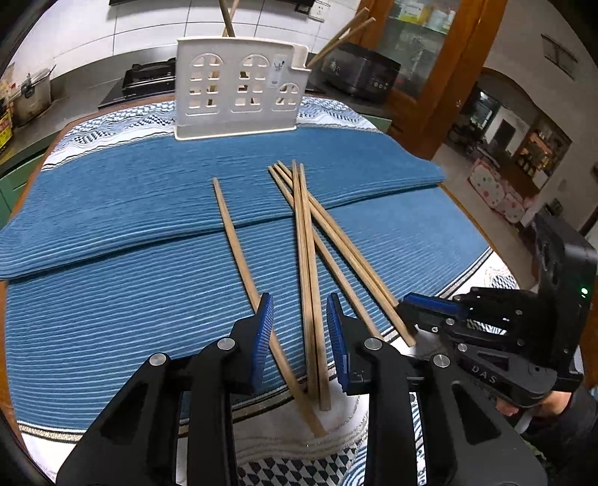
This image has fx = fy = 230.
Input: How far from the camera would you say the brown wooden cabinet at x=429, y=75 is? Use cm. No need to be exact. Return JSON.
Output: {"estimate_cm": 67}
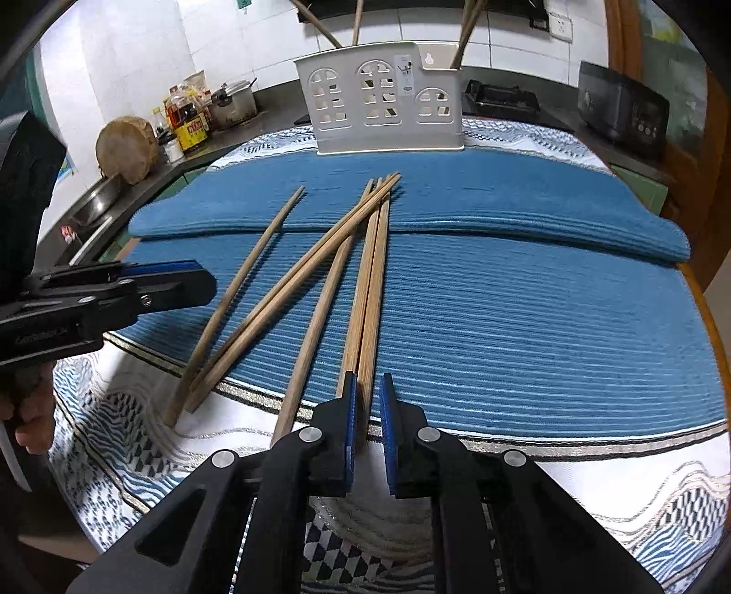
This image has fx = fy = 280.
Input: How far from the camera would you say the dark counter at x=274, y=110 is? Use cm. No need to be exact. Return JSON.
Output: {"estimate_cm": 93}
